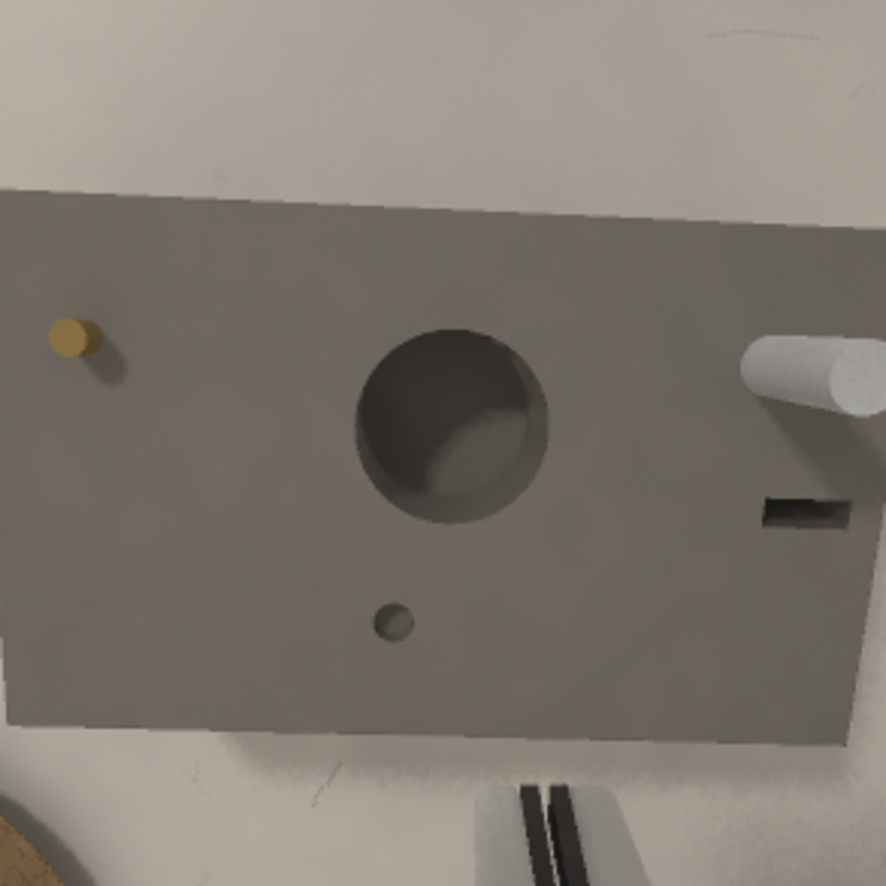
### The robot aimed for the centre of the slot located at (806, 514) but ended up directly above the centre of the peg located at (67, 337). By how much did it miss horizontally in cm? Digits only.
12

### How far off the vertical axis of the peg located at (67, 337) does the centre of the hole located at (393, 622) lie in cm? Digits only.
7

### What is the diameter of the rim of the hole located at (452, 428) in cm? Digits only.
3

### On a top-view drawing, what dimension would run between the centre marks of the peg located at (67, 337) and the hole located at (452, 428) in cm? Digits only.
6

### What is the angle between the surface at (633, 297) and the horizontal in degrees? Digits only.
0

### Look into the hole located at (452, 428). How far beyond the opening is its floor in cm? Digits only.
3

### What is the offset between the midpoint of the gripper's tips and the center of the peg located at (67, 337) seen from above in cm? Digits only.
7

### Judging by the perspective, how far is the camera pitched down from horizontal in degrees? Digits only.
82

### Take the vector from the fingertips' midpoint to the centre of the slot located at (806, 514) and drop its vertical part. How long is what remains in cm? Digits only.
6

